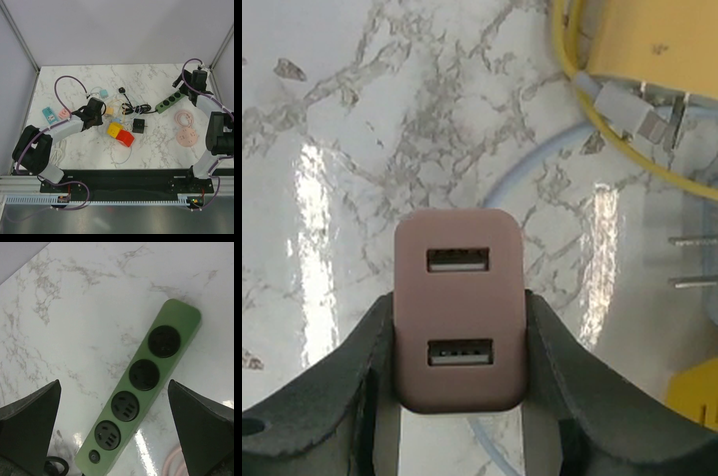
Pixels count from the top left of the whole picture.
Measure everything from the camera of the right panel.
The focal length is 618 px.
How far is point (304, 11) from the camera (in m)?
0.17
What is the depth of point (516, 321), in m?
0.12
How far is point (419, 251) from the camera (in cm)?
12.5
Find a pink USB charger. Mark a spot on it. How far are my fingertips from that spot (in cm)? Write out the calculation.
Where the fingertips would meet: at (465, 311), depth ≈ 14.9 cm
Pink USB charger: at (459, 334), depth ≈ 12.2 cm
Ahead = object depth - fingertip depth = 12.2 - 14.9 = -2.7 cm
Right of the fingertips ≈ -0.1 cm
Down from the fingertips ≈ 0.1 cm
Distance = √(ahead² + right² + down²) = √((-2.7)² + (-0.1)² + 0.1²) = 2.7 cm
